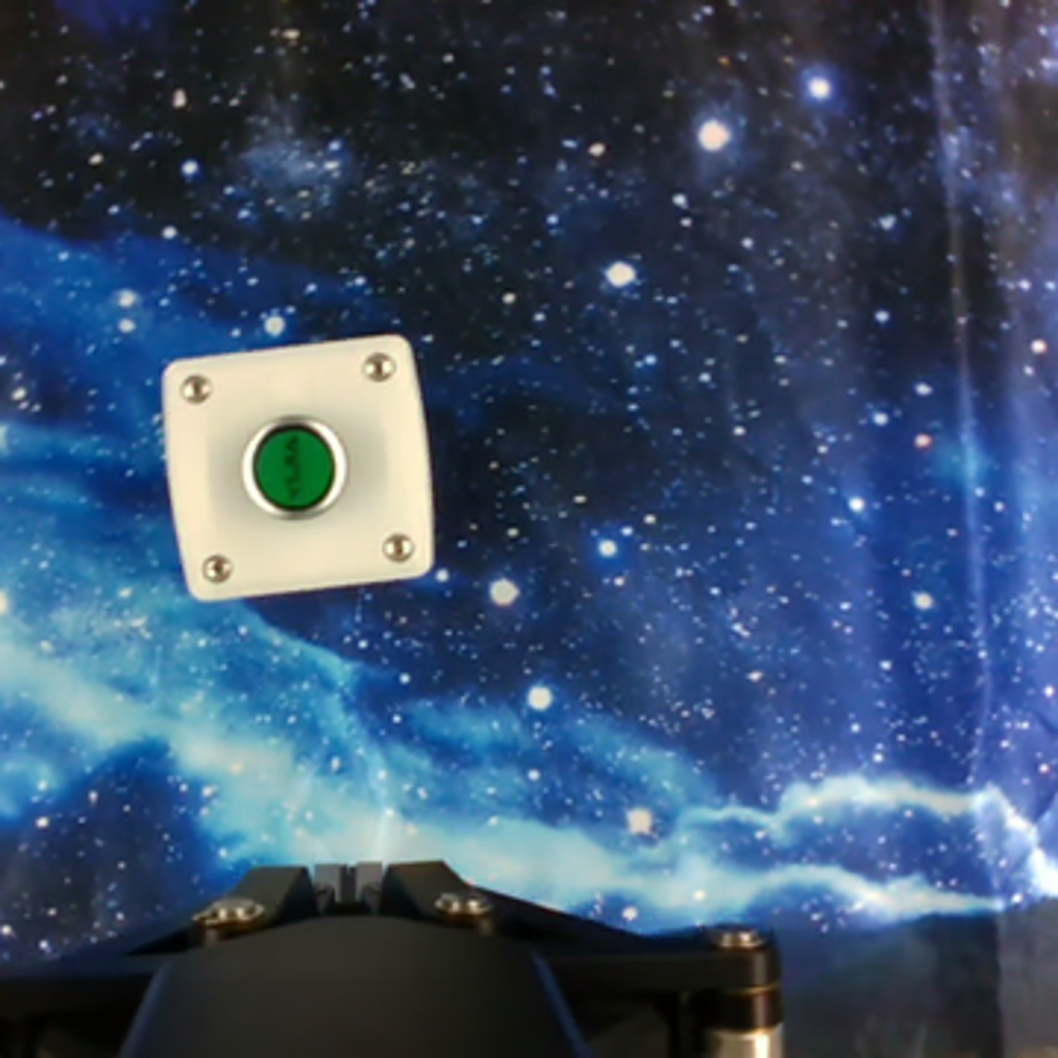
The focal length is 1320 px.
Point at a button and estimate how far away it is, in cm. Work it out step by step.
Position in the image: (298, 459)
Opposite edges: (248, 468), (342, 468)
Size in the image = 342 - 248 = 94 px
True size ~ 2.6 cm
Depth = focal length * true size / size in the image = 1320 * 2.6 / 94 = 36.5 cm
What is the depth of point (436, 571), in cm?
44.7
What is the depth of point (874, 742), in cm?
44.4
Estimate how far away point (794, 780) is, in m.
0.45
